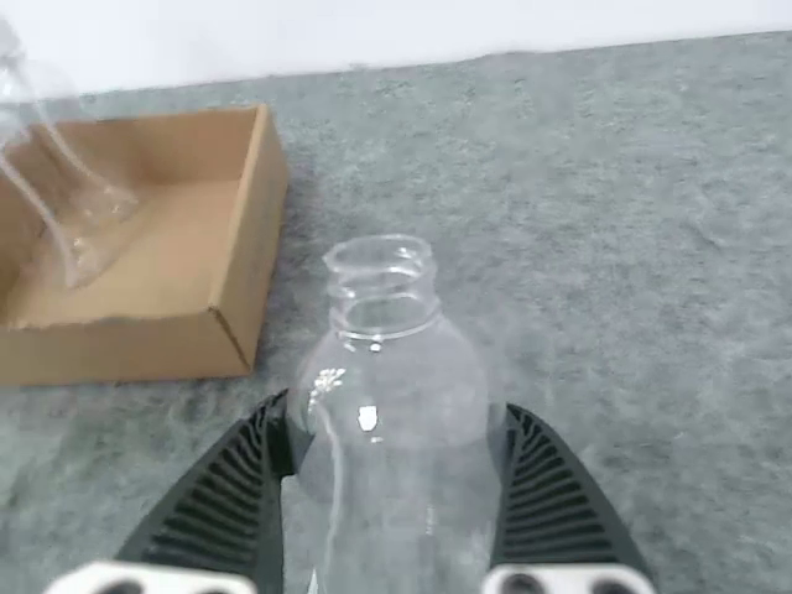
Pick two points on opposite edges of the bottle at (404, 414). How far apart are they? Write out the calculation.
True size ~ 4.5 cm
Opposite edges: (287, 414), (504, 414)
Apparent size = 504 - 287 = 217 px
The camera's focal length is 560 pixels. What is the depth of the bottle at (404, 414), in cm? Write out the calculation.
Distance = focal length * true size / apparent size = 560 * 4.5 / 217 = 11.6 cm
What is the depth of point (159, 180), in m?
0.374
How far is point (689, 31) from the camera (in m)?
0.467
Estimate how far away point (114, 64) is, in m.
0.460
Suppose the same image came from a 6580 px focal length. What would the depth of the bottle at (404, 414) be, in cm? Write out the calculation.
Distance = focal length * true size / apparent size = 6580 * 4.5 / 217 = 136.5 cm
